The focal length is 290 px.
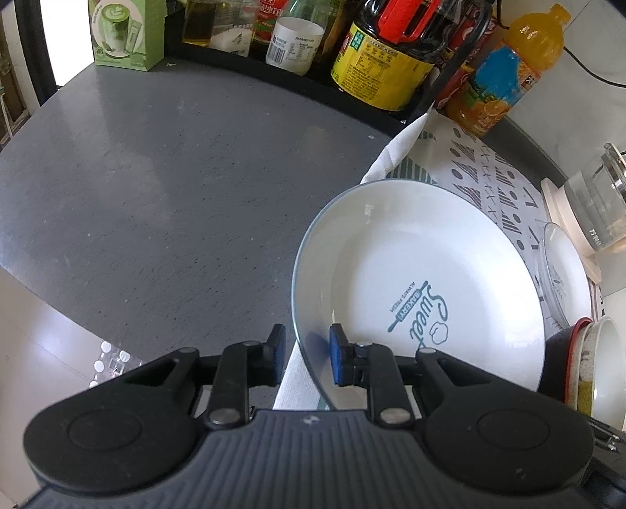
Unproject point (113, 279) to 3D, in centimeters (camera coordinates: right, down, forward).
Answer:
(-13.2, 1.2, 16.4)

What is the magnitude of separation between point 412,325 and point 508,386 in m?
0.13

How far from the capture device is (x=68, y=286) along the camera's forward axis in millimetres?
150

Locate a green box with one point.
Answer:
[127,33]

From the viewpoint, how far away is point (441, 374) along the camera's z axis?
0.251 feet

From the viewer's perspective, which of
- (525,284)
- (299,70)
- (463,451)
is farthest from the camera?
(299,70)

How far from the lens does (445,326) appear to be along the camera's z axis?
0.633 ft

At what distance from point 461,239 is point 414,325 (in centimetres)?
8.3

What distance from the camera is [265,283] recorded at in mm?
196

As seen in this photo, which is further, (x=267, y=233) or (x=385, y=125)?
(x=385, y=125)

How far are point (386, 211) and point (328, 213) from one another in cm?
5.3

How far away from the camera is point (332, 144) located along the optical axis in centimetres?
26.7

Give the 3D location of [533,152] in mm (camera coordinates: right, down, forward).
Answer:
(421, -204, 401)

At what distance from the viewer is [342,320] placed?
0.582 ft

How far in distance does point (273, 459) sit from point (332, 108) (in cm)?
32.1

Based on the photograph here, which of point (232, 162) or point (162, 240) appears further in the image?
point (232, 162)

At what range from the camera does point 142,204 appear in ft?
0.62

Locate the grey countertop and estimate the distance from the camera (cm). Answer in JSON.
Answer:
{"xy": [156, 188], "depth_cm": 19.7}

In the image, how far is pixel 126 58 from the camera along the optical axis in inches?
8.66
